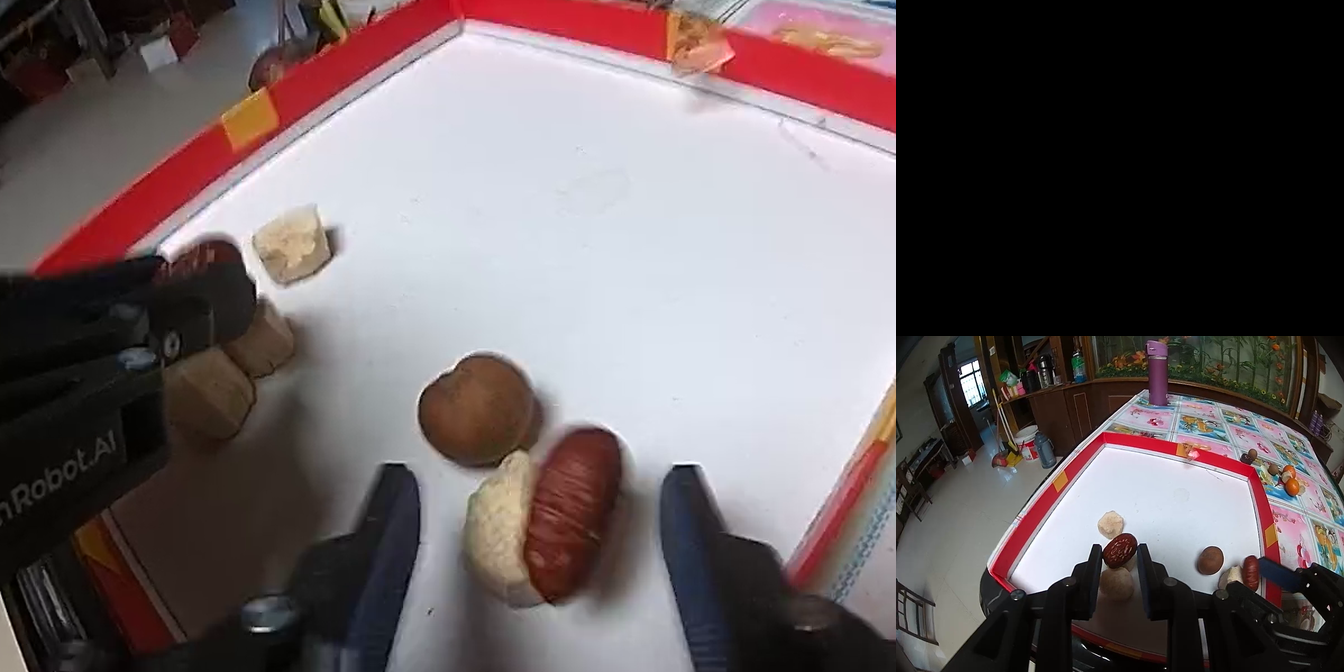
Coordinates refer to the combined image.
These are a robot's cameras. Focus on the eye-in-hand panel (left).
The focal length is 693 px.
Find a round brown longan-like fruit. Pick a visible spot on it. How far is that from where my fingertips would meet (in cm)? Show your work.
Where the fingertips would meet: pixel (545, 493), depth ≈ 12.9 cm
Round brown longan-like fruit: pixel (475, 411), depth ≈ 14.4 cm
Ahead = object depth − fingertip depth = 14.4 − 12.9 = 1.5 cm
Right of the fingertips ≈ -1.5 cm
Down from the fingertips ≈ -1.4 cm
Distance = √(ahead² + right² + down²) = √(1.5² + (-1.5)² + (-1.4)²) = 2.5 cm
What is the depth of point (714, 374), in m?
0.166
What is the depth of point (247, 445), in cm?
17.3
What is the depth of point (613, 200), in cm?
21.8
